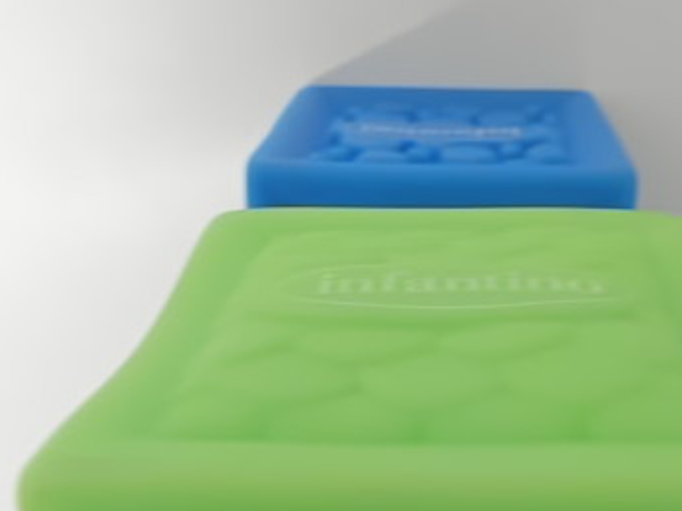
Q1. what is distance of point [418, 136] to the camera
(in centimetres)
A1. 15.3 cm.

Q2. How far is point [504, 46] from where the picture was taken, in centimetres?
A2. 17.5 cm.

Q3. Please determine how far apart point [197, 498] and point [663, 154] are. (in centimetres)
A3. 13.4 cm.

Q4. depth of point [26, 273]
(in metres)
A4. 0.201 m.

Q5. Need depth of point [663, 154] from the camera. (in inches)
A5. 7.0 in.

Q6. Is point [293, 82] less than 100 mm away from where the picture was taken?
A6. No.

